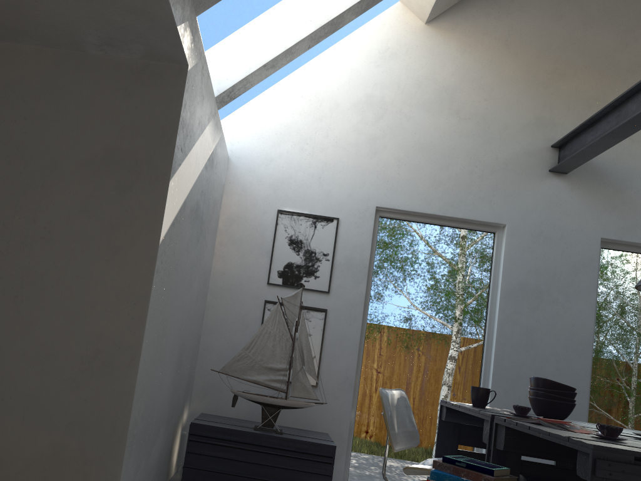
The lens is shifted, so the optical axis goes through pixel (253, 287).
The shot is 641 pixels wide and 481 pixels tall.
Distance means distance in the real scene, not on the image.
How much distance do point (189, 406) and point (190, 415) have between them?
2.8 inches

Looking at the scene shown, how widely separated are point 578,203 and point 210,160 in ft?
9.20

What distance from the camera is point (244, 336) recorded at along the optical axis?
4100 mm

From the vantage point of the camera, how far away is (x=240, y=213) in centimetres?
420

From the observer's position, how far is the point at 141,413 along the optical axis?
2.48 m

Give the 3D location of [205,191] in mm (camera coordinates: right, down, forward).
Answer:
(-288, -590, 3371)

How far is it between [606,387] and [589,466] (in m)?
2.80

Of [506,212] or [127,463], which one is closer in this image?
[127,463]

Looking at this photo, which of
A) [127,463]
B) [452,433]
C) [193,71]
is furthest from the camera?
[452,433]

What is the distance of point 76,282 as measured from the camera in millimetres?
2360

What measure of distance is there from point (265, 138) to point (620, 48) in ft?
9.34

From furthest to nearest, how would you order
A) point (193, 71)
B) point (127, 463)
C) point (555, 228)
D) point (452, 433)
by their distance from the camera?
point (555, 228), point (452, 433), point (193, 71), point (127, 463)

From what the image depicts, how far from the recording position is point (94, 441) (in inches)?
89.8

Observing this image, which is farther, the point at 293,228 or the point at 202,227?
the point at 293,228

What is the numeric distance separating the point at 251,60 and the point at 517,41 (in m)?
2.37

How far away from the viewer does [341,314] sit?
13.4ft

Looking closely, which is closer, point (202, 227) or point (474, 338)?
point (202, 227)

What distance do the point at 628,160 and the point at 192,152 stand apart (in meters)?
3.43

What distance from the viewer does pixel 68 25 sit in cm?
227

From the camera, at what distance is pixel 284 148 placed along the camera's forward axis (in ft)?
13.9

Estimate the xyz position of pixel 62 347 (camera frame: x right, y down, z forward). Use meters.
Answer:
(-0.81, 0.26, 2.33)

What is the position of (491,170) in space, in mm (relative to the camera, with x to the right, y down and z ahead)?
(1824, -887, 4170)

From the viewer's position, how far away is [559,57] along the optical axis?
4252mm
